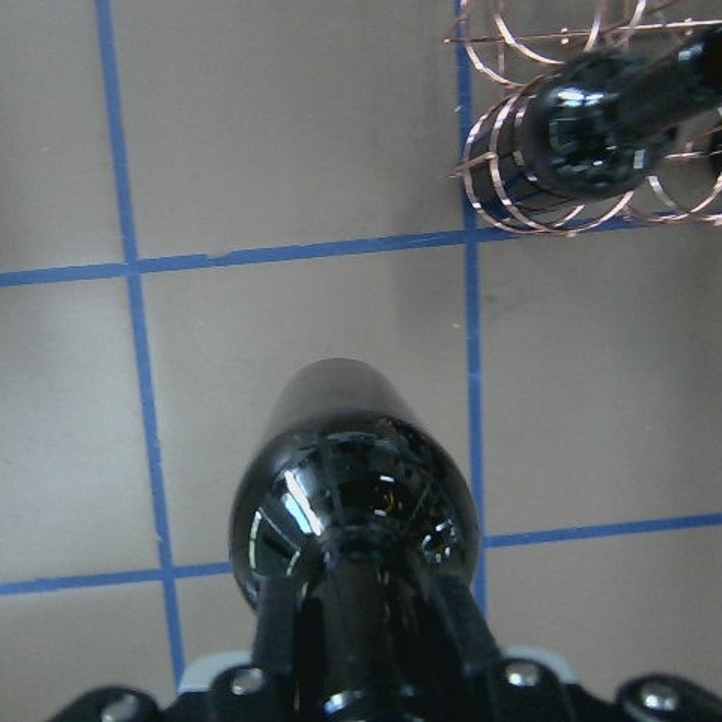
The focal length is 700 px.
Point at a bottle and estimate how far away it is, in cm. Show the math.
Location: (581, 136)
Endpoints: (599, 52), (632, 189)
Span in pixels = sqrt((632 - 599)^2 + (189 - 52)^2) = 141 px
True span: about 6.6 cm
Depth = focal length * true span / span in pixels = 700 * 6.6 / 141 = 32.8 cm
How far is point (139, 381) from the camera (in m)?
0.514
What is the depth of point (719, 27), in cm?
24.0
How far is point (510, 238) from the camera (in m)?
0.503
